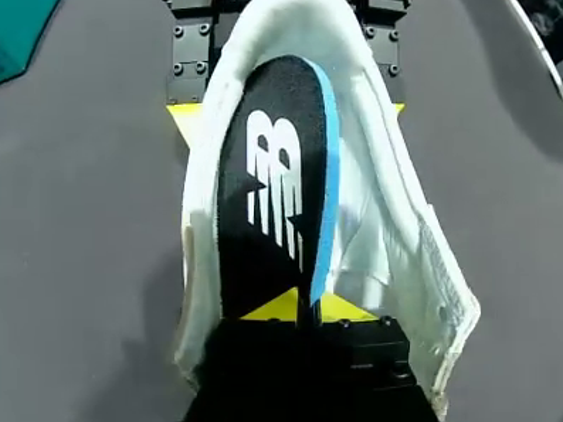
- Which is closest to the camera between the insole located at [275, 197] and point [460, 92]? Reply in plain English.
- When the insole located at [275, 197] and point [460, 92] are compared by distance to the camera, the closer is the insole located at [275, 197].
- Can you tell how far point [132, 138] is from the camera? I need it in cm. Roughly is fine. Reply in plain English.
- The estimated depth of point [132, 138] from the camera is 19 cm.
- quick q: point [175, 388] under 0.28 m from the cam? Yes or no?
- Yes
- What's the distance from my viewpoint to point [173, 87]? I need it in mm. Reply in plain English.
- From the lens, point [173, 87] is about 134 mm away.
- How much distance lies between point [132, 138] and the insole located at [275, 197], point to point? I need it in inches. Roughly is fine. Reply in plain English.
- The 3D distance between point [132, 138] and the insole located at [275, 197] comes to 6 in.
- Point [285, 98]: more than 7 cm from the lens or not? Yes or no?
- Yes
